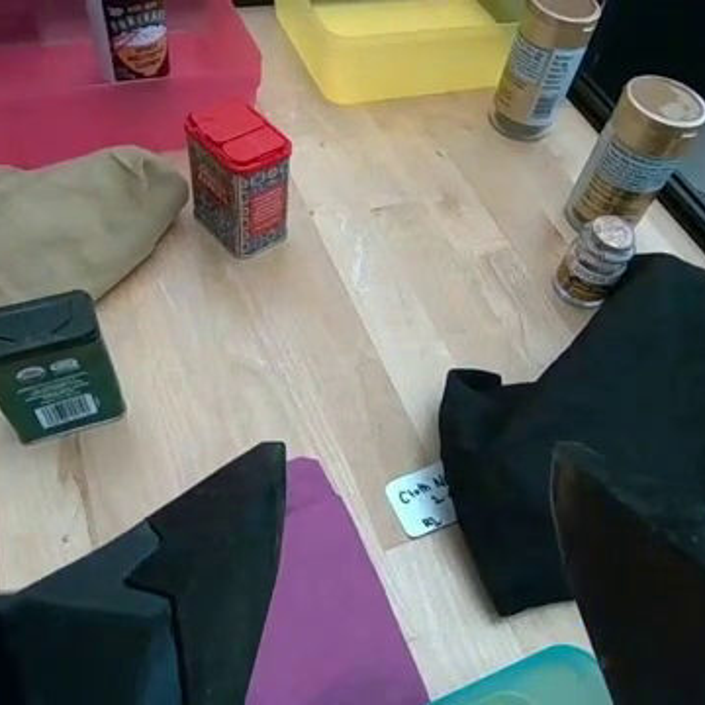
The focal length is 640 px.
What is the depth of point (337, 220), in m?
0.485
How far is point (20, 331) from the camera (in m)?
0.297
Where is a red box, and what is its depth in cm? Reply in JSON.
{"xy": [239, 145], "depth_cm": 39.5}
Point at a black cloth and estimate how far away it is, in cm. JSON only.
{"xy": [664, 390], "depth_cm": 38.2}
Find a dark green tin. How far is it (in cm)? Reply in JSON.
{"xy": [38, 355], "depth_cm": 29.7}
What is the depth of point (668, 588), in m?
0.071
